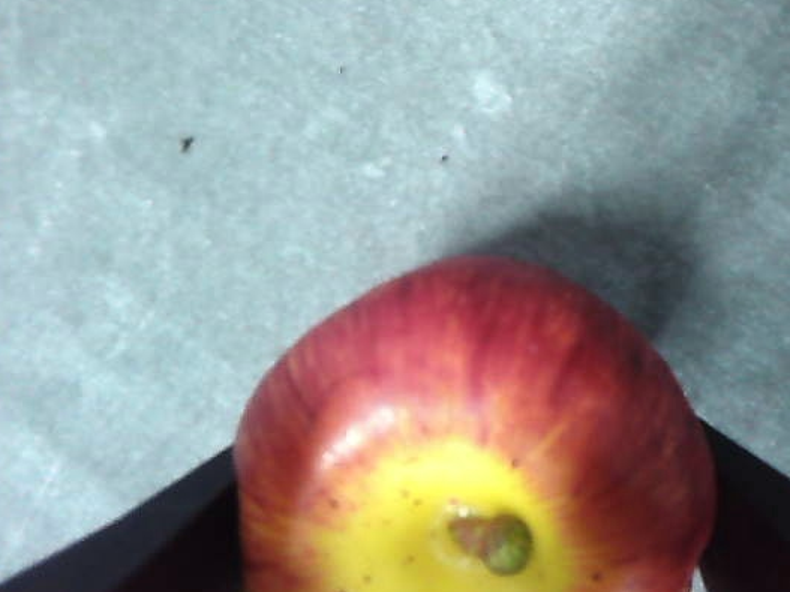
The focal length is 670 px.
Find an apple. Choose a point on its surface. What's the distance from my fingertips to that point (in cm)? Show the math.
Where the fingertips would meet: pixel (483, 437), depth ≈ 12.3 cm
Apple: pixel (471, 457), depth ≈ 8.3 cm
Ahead = object depth − fingertip depth = 8.3 − 12.3 = -4.0 cm
Right of the fingertips ≈ -0.2 cm
Down from the fingertips ≈ -0.7 cm
Straight-line distance = √(ahead² + right² + down²) = √((-4.0)² + (-0.2)² + (-0.7)²) = 4.1 cm
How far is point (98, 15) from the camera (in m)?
0.154
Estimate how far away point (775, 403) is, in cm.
13.9
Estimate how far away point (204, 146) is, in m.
0.151
